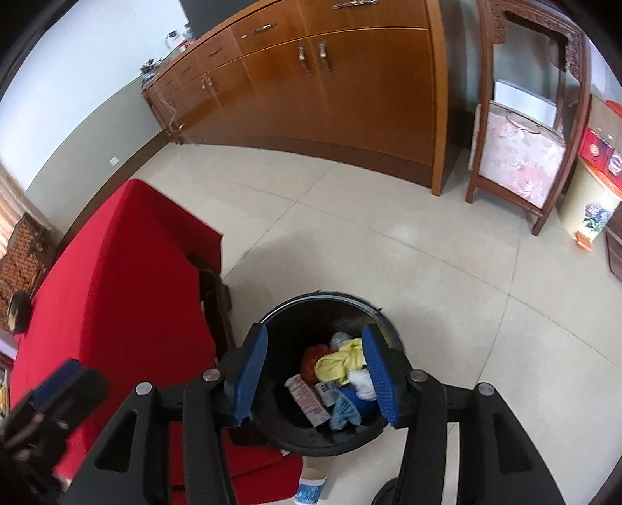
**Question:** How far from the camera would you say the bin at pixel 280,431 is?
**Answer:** 289 millimeters

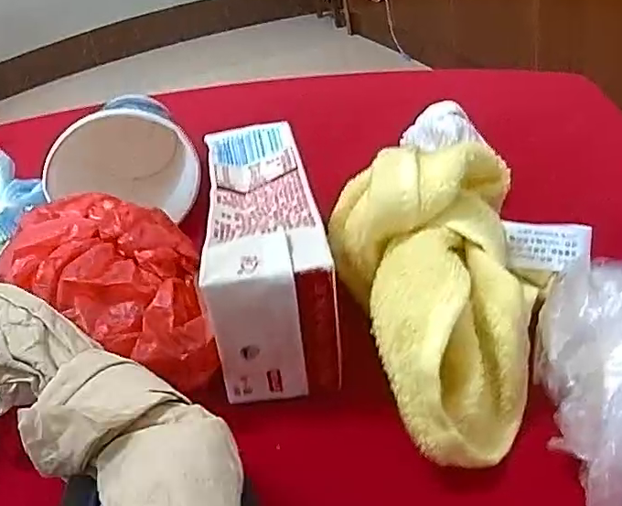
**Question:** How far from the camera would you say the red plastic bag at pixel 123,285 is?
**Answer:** 161 millimeters

